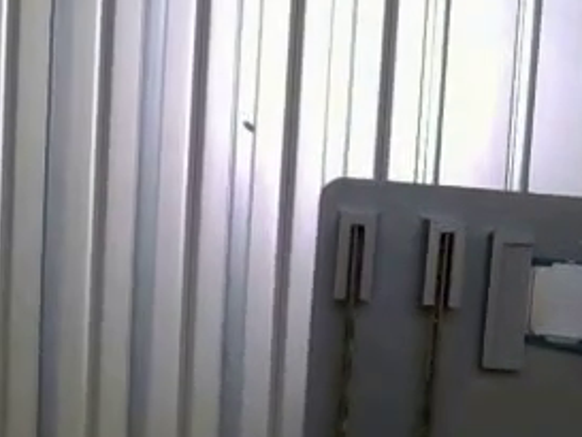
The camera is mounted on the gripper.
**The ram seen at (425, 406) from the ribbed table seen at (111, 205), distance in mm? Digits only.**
160

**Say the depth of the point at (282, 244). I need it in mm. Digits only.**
368

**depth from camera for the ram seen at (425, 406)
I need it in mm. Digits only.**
355

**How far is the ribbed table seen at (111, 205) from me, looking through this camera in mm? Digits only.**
373

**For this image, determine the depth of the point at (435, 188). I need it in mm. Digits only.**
358

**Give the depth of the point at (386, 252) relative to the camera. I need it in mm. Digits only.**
356

